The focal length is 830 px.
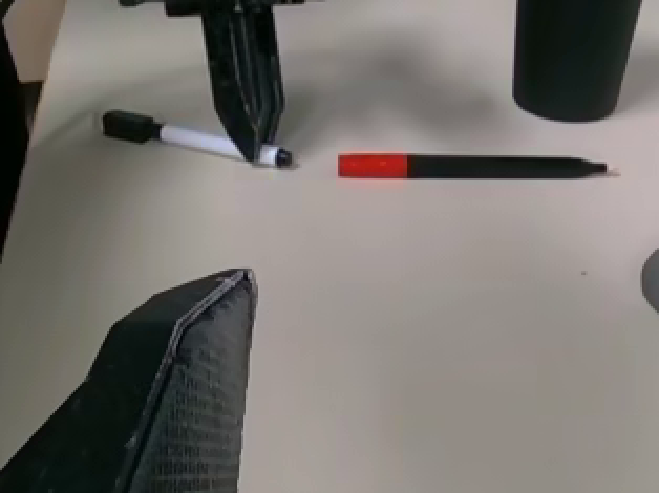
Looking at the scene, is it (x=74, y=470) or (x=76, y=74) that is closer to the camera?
(x=74, y=470)

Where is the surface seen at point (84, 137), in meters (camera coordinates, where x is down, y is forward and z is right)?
(-0.057, 0.442, -0.127)

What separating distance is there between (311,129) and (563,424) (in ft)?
0.77

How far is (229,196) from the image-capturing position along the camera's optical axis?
38.9cm

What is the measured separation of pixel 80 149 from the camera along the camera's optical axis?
1.412ft

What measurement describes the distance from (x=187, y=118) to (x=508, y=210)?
18.8 centimetres

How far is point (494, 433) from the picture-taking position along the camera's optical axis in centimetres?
26.1

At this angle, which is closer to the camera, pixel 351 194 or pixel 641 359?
pixel 641 359

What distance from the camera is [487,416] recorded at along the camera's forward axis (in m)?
0.27

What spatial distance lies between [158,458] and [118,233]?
0.31 metres

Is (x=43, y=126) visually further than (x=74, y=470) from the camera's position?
Yes

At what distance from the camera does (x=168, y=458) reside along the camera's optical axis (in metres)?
0.07

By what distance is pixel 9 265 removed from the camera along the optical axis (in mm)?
348

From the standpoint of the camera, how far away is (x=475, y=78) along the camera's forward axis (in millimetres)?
500

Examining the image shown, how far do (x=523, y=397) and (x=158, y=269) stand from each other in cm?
15.6

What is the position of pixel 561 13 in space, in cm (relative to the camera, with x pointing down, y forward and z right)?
(-11.7, 40.4, 11.6)

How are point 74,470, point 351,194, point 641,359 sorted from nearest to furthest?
point 74,470 → point 641,359 → point 351,194

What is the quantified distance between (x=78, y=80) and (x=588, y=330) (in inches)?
13.60

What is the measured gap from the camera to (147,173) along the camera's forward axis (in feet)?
1.34

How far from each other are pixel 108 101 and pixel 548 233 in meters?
0.26

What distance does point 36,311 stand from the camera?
1.058ft

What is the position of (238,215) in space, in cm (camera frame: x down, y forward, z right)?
(-1.4, 37.6, -4.0)

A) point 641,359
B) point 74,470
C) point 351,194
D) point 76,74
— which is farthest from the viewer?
point 76,74
